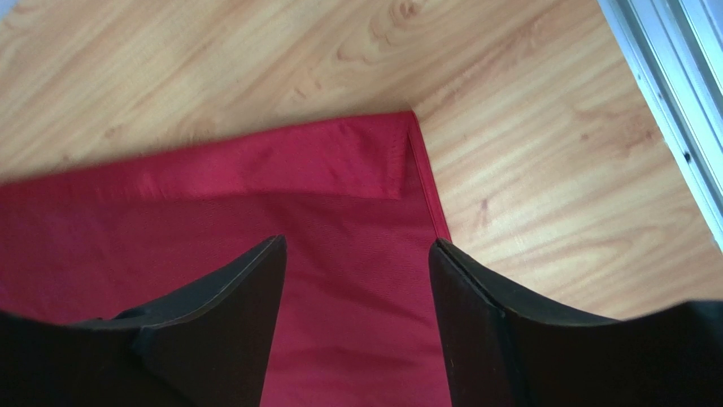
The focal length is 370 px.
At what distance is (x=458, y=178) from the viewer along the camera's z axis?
22.5cm

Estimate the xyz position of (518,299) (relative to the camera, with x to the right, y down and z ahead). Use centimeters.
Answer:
(3.7, 2.2, 8.2)

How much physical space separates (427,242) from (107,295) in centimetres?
25.7

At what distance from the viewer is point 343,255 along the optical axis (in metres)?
0.250

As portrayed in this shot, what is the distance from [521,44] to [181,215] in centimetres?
24.8

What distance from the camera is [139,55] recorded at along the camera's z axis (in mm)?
239

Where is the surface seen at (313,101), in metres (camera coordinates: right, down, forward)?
(-0.027, -0.063, 0.228)

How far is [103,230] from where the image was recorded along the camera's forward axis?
10.88 inches

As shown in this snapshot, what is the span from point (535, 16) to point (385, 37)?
0.083 meters

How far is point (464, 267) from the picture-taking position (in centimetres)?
10.7

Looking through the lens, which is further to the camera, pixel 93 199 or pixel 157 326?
pixel 93 199

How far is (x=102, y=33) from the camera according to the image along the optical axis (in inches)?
9.43

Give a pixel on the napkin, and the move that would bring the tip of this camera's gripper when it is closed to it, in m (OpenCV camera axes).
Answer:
[255, 195], offset (-0.069, -0.022, 0.101)

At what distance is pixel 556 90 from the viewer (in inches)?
8.07

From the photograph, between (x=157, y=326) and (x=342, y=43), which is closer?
(x=157, y=326)

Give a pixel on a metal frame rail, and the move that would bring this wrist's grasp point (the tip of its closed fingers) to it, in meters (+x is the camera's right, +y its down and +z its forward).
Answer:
(670, 76), offset (0.170, -0.085, 0.045)

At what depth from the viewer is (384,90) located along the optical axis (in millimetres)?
220

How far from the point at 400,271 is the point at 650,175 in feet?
0.519
